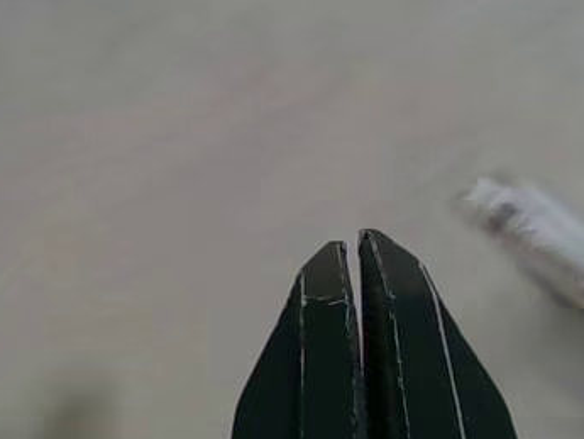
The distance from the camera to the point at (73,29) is 372 millimeters.
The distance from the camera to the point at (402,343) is 79 millimeters.
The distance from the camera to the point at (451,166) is 348 millimeters.
